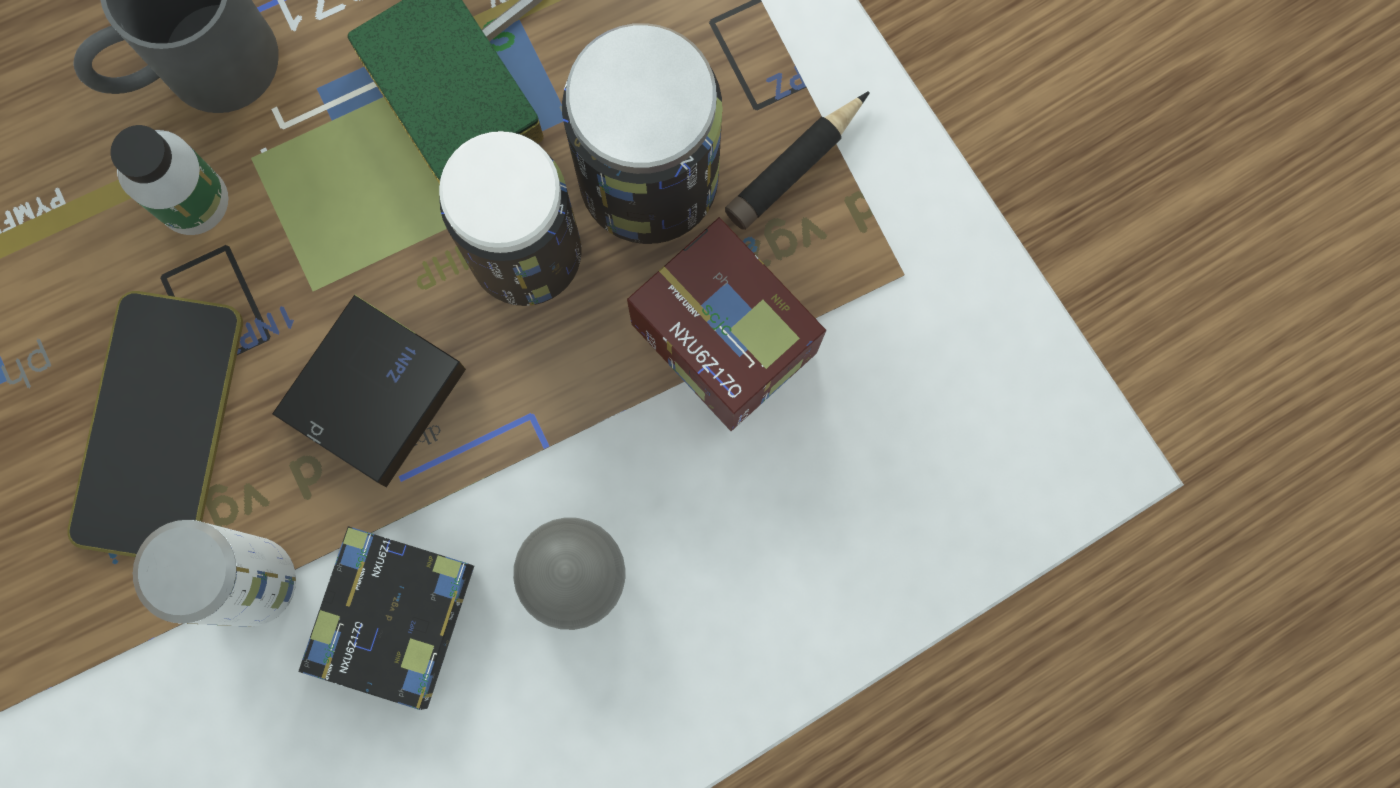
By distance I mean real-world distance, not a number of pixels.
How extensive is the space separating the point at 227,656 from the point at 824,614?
35.5 cm

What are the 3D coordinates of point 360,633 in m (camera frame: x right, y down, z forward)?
(-0.195, 0.138, 0.916)

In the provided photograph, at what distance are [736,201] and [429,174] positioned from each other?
19.2cm

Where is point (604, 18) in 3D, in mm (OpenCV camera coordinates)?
(-60, -237, 1005)

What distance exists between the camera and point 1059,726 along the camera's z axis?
1.72 m

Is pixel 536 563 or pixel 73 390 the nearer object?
pixel 536 563

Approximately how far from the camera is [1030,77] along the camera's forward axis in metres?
1.84

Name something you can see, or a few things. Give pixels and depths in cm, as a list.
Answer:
- can (212, 575): 81.5 cm
- sponge (441, 77): 95.6 cm

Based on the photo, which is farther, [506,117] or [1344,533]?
[1344,533]

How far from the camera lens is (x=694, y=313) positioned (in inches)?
35.43

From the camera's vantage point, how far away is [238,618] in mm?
871

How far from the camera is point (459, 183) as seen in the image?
843mm

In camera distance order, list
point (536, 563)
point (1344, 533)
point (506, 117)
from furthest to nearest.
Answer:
point (1344, 533) → point (506, 117) → point (536, 563)

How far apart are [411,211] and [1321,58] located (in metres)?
1.27

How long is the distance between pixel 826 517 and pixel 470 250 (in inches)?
10.63

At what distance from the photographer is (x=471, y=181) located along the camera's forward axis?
0.84 meters

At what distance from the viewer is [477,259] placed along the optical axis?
2.847 ft

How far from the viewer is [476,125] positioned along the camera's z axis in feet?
3.12
